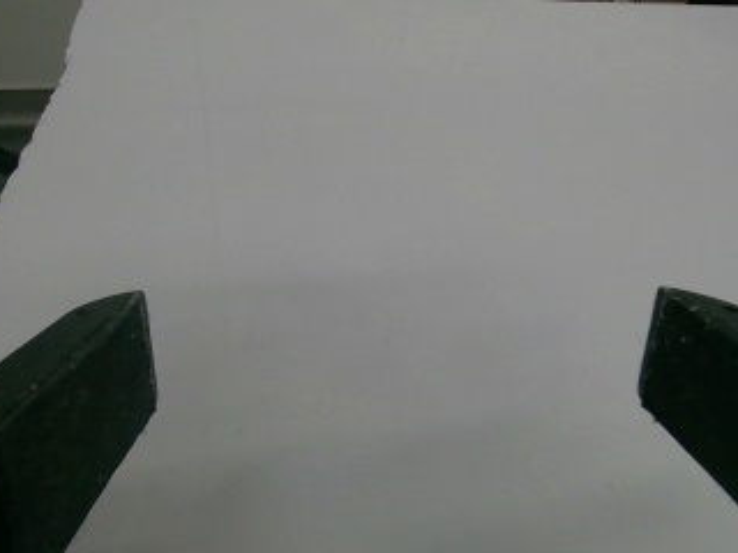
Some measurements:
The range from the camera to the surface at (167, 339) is seven inches.
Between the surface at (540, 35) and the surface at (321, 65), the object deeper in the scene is the surface at (540, 35).
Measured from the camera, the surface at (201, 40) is thirteen inches away.
